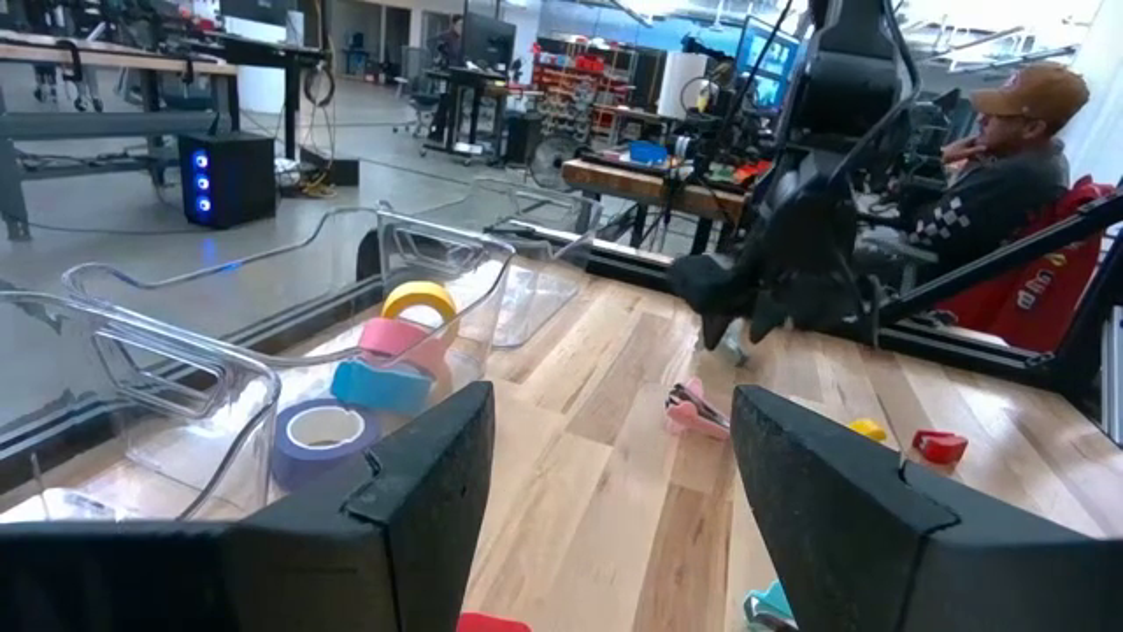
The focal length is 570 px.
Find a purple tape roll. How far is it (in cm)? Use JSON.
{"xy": [325, 429], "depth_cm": 33.5}
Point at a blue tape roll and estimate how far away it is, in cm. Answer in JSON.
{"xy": [383, 388], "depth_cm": 36.4}
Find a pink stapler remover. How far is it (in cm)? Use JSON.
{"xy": [692, 415], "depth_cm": 45.9}
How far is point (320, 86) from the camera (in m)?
4.494
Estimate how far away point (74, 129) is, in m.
2.961
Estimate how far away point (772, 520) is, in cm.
9.1
